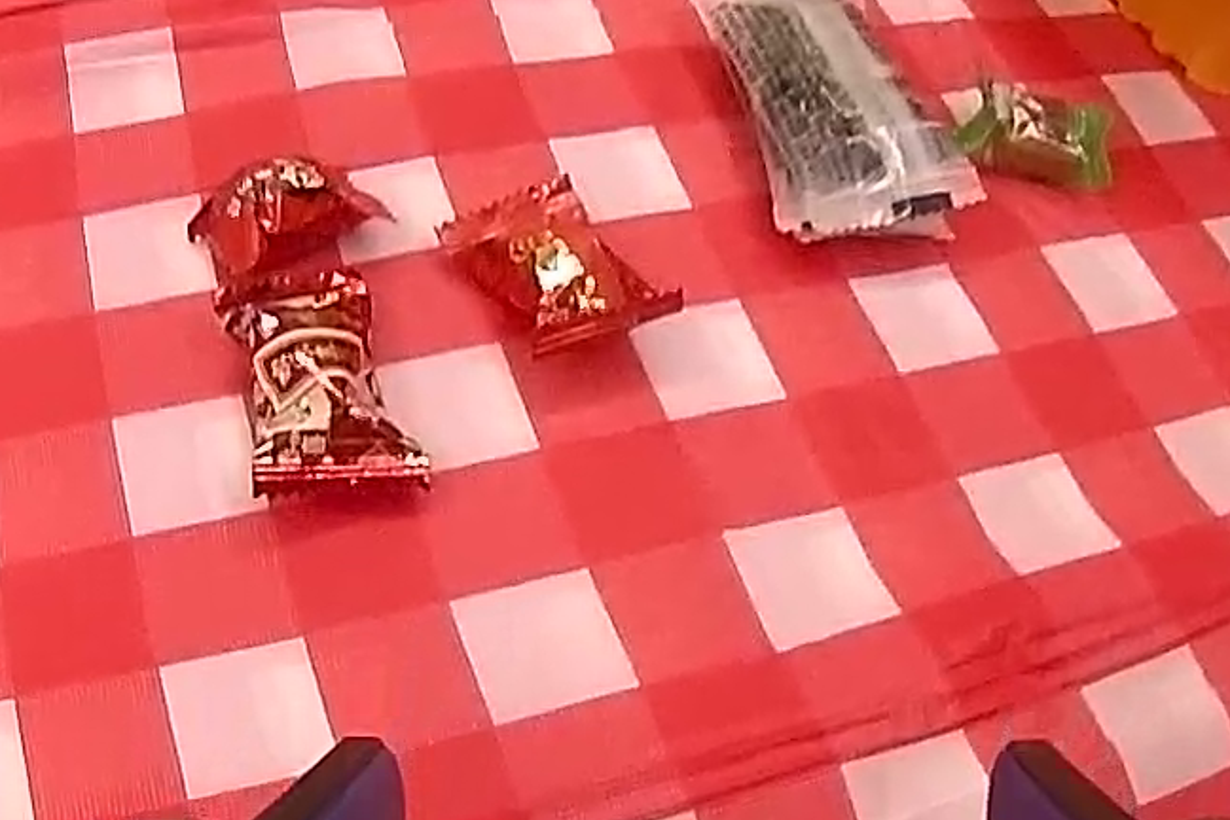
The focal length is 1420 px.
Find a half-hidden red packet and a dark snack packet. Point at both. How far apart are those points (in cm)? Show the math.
Half-hidden red packet: at (279, 211), depth ≈ 28.8 cm
Dark snack packet: at (531, 245), depth ≈ 29.6 cm
Offset across the image ≈ 5.4 cm
Depth offset = 29.6 − 28.8 = 0.8 cm
Straight-line distance = √(offset across the image² + depth offset²) = √(5.4² + 0.8²) = 5.5 cm
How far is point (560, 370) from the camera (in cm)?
29.7
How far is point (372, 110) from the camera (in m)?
0.330
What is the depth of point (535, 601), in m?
0.263
